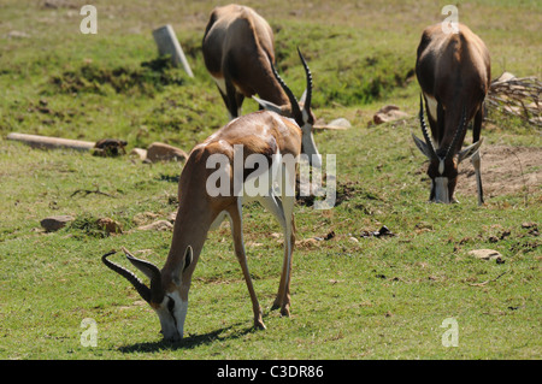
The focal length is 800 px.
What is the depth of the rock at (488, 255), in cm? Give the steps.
Edge pixels: (467, 252), (503, 257)
Physical span ~ 37.1 cm
Apparent span = sqrt((503 - 467)**2 + (257 - 252)**2) = 36 px
Depth = focal length * physical span / apparent span = 800 * 37.1 / 36 = 824.4 cm
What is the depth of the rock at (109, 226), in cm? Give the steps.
Edge pixels: (97, 219), (121, 232)
Physical span ~ 35.3 cm
Apparent span = sqrt((121 - 97)**2 + (232 - 219)**2) = 27 px
Depth = focal length * physical span / apparent span = 800 * 35.3 / 27 = 1045.9 cm
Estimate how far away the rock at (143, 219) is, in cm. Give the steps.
Edge pixels: (131, 221), (158, 215)
Physical span ~ 36.3 cm
Apparent span = sqrt((158 - 131)**2 + (221 - 215)**2) = 28 px
Depth = focal length * physical span / apparent span = 800 * 36.3 / 28 = 1037.1 cm
